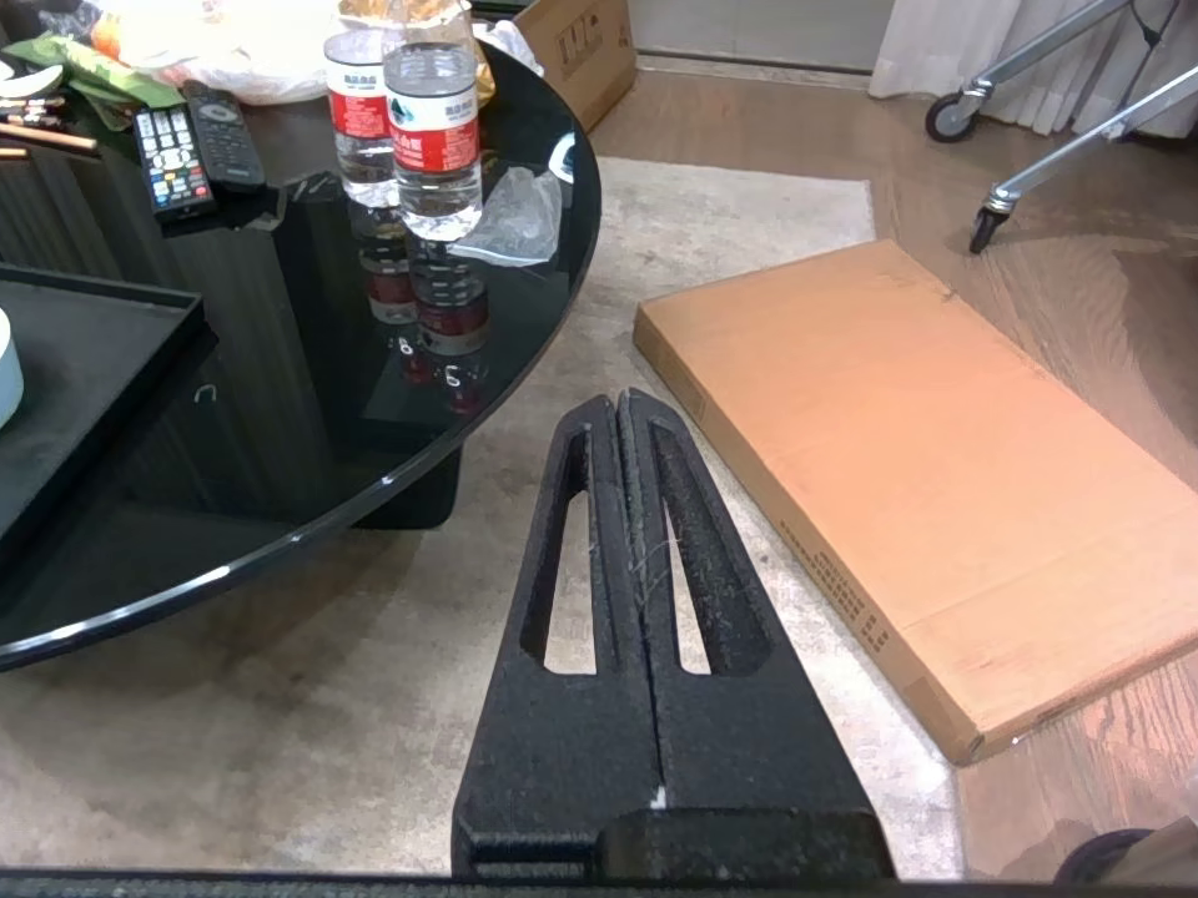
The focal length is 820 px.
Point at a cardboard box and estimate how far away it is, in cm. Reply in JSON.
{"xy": [1025, 563], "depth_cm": 91.3}
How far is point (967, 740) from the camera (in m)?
0.805
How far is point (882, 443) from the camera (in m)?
1.026
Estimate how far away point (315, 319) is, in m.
0.571
